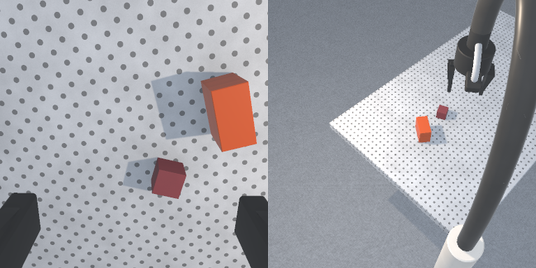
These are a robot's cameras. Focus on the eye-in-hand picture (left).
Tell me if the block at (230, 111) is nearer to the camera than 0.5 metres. yep
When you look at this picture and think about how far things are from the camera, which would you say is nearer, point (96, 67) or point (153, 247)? point (96, 67)
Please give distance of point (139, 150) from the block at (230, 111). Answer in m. 0.115 metres
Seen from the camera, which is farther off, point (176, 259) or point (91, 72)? point (176, 259)
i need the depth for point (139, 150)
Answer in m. 0.337 metres
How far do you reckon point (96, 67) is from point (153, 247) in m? 0.246 metres
